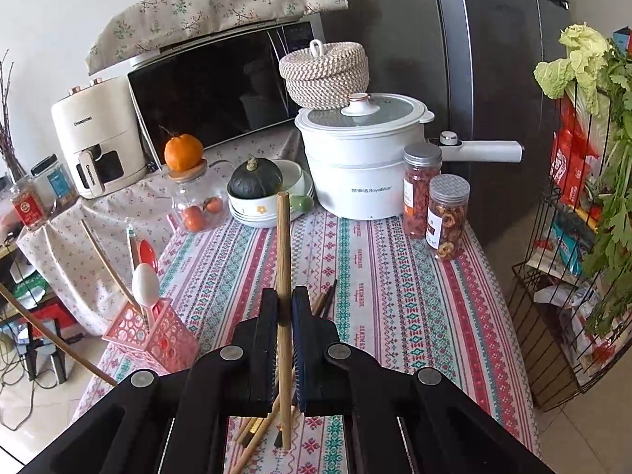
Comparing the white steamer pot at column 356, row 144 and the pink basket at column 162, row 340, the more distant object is the white steamer pot.
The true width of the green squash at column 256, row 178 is 4 in.
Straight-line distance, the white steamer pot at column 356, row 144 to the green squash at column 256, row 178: 8 in.
